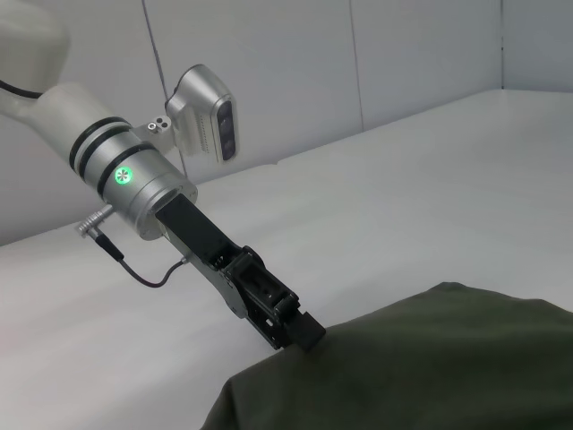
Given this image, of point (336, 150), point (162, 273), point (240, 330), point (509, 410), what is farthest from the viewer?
point (336, 150)

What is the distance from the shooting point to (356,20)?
1029 millimetres

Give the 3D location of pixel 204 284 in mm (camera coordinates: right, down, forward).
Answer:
(-95, 74, 590)

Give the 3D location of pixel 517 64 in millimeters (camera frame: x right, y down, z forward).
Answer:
(498, -335, 1208)

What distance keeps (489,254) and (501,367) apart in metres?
0.20

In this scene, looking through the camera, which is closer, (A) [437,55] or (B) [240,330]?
(B) [240,330]

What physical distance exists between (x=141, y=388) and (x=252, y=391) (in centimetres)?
10.9

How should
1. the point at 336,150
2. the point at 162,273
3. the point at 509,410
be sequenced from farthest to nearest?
1. the point at 336,150
2. the point at 162,273
3. the point at 509,410

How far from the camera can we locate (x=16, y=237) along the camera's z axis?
0.85 metres

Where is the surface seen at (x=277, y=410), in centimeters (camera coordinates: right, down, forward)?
(-0.9, 13.1, 36.9)

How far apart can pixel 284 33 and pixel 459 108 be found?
423mm

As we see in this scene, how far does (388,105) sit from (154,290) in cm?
70.6

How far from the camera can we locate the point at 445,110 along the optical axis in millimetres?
1163

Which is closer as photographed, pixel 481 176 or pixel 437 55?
pixel 481 176

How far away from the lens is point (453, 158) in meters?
0.86

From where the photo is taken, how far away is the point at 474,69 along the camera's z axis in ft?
3.98

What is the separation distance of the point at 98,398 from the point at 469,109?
0.94 meters

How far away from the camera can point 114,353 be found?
1.621ft

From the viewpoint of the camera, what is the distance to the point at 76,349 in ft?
1.68

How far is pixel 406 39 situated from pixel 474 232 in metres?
0.62

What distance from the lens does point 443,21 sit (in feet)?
3.72

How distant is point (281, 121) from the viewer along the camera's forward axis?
1.01 meters

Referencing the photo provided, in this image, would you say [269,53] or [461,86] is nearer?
[269,53]
